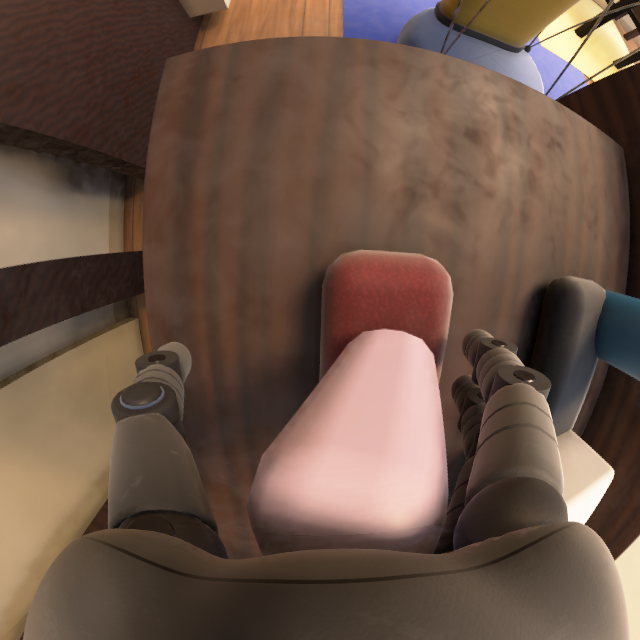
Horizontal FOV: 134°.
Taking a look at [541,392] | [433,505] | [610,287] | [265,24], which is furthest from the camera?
[265,24]

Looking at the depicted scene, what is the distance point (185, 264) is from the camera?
0.199m

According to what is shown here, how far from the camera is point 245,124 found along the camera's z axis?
0.171 m

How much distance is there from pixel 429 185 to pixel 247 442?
0.278 meters

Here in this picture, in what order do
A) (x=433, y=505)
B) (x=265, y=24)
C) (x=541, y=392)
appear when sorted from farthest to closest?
(x=265, y=24) > (x=541, y=392) > (x=433, y=505)

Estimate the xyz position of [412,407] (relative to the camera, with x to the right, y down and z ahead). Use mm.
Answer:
(25, 24, 69)

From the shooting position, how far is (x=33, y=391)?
0.389m

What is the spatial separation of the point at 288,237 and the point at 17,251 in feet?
2.438

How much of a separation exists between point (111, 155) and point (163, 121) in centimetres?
52.8

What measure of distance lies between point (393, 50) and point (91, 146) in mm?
639

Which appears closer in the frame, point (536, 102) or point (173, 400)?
point (173, 400)

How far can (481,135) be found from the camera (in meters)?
0.168

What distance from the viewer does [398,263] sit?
158 millimetres

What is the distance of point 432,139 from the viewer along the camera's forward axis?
6.78 inches

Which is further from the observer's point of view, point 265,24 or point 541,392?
point 265,24

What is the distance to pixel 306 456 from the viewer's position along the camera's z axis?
5.1 cm

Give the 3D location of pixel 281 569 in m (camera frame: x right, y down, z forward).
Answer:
(-0.005, 0.031, 0.024)

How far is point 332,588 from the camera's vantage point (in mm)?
20

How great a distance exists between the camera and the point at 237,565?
0.026 metres

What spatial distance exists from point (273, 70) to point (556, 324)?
1.048ft

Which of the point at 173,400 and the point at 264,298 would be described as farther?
the point at 264,298

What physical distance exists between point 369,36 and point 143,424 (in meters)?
1.217

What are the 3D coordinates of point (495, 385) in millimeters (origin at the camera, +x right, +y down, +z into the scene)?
(64, 24, 84)
